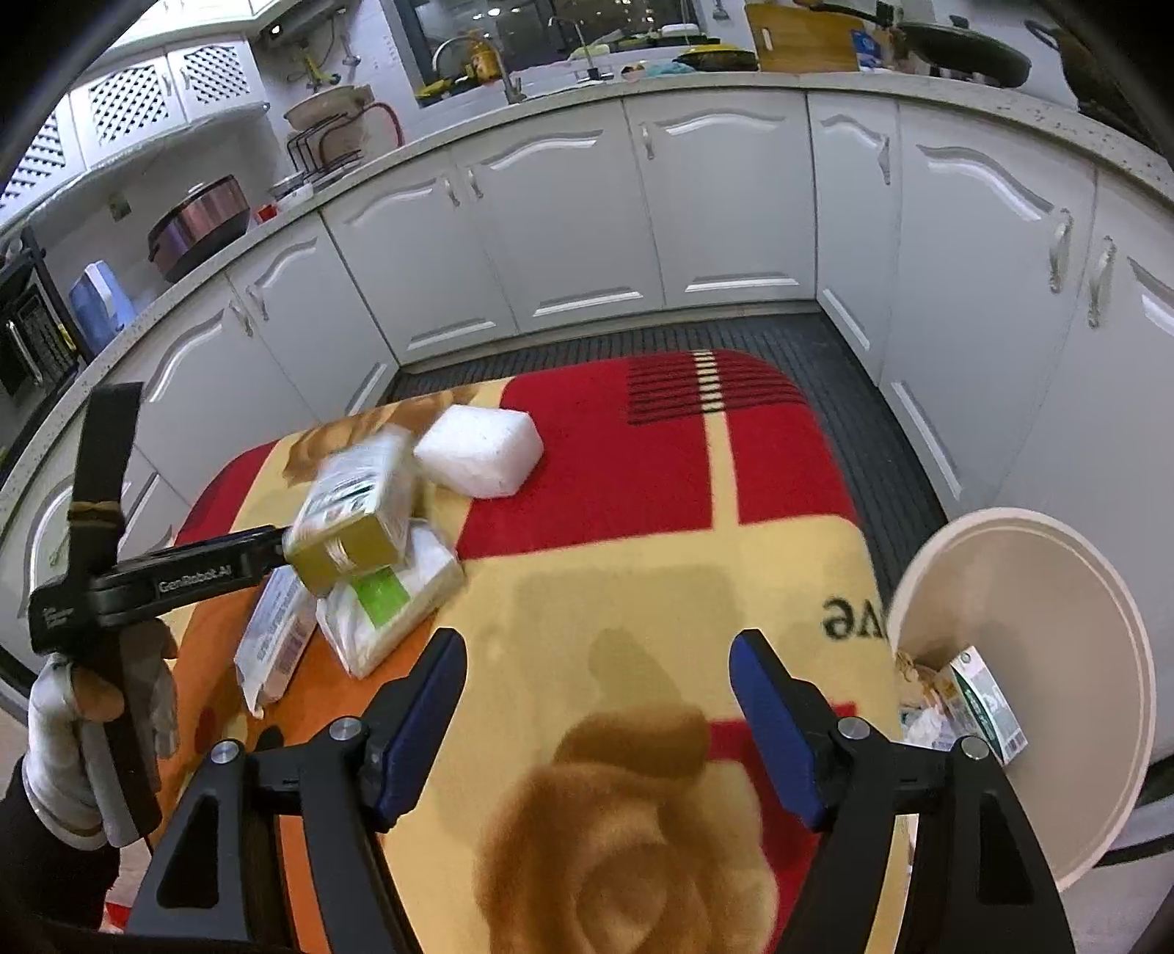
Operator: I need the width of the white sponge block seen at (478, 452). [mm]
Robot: 48 millimeters
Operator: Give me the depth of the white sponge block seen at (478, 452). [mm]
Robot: 219 millimeters
